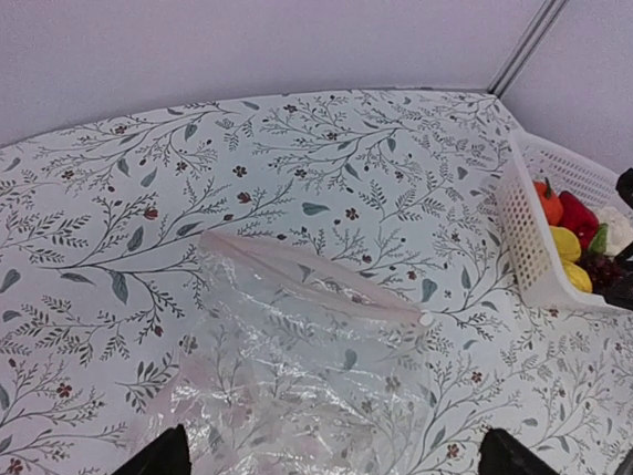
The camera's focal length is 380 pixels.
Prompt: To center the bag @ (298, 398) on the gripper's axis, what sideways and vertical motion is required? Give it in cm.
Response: Shift 3.3 cm to the left and 16.4 cm down.

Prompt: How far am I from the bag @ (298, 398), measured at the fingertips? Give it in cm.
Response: Something like 24.4 cm.

